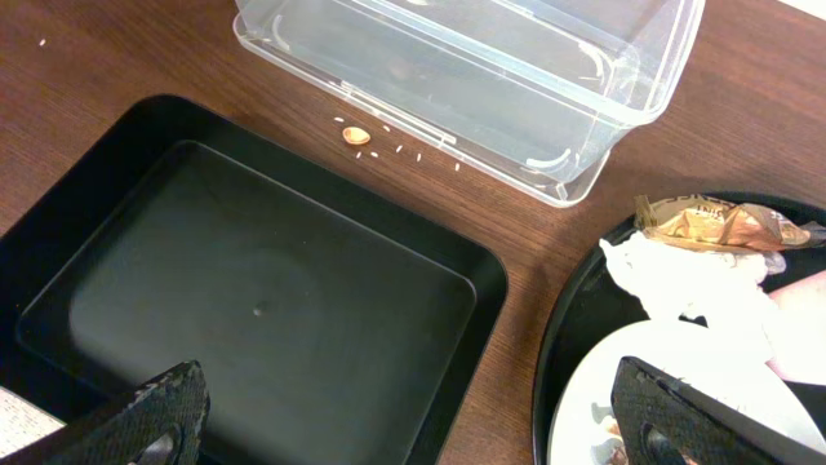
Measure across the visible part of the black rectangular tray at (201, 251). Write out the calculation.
Physical size ≈ 27.2 cm
Edges: (29, 213), (451, 422)
Size in the image = √((451 − 29)² + (422 − 213)²) = 471 px
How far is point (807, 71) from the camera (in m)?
0.410
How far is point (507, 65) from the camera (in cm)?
23.8
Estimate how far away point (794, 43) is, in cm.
42.4
